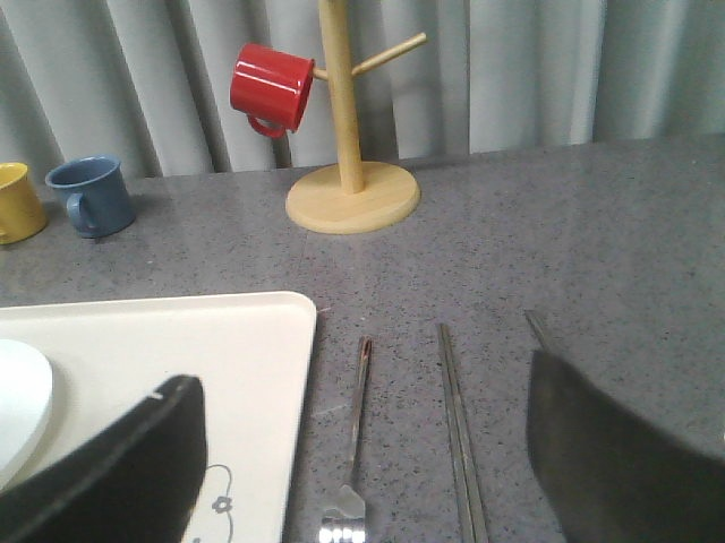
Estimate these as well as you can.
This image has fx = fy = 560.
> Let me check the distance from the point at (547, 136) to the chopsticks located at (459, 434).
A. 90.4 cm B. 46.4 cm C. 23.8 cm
B
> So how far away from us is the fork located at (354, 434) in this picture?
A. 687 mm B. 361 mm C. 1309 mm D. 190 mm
B
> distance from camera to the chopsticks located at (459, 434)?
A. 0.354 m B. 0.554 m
A
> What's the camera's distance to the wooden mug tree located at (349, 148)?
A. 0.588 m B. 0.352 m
A
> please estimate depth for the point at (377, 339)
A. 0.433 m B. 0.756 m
A
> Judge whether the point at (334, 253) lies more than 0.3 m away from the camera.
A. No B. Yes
B
